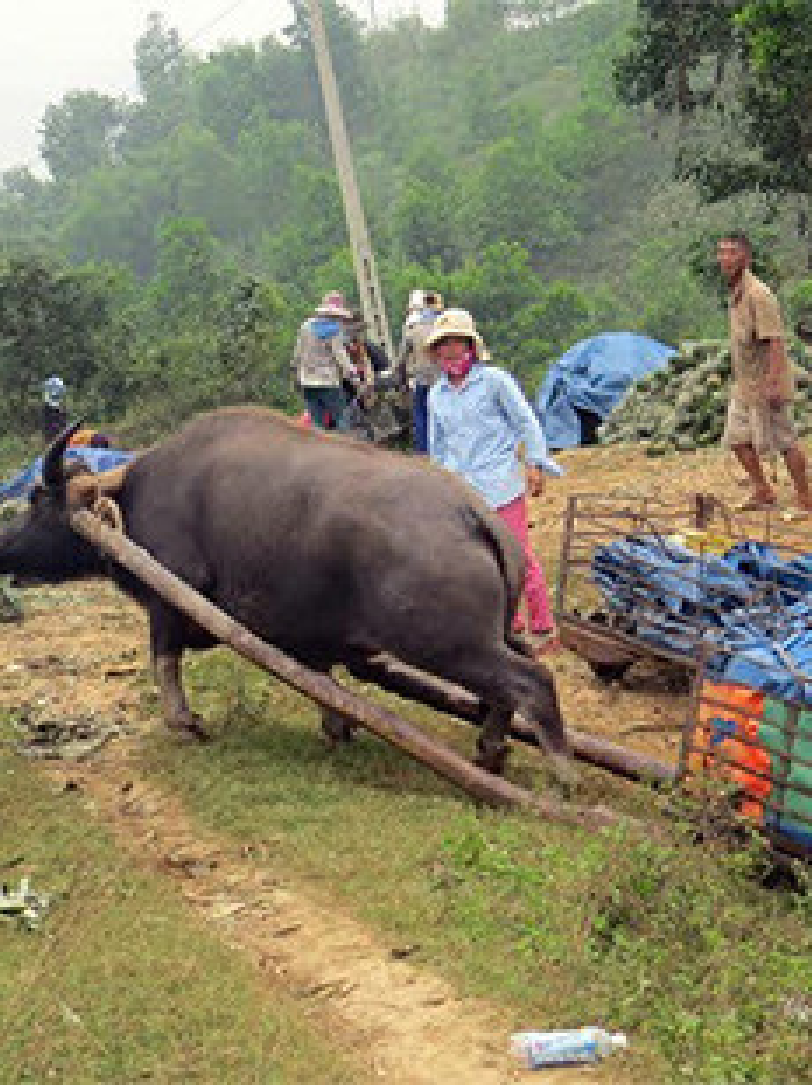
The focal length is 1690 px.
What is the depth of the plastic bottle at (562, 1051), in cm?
459.8
